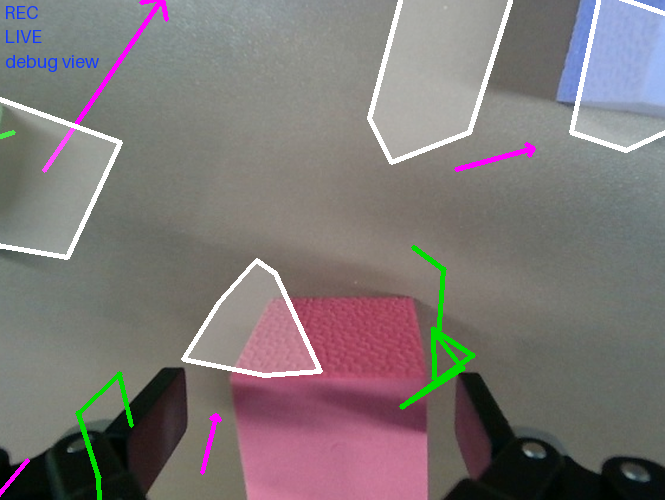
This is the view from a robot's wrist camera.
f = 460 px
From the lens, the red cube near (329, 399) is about 0.139 m away.
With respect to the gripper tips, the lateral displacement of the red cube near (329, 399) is 0.004 m to the right.
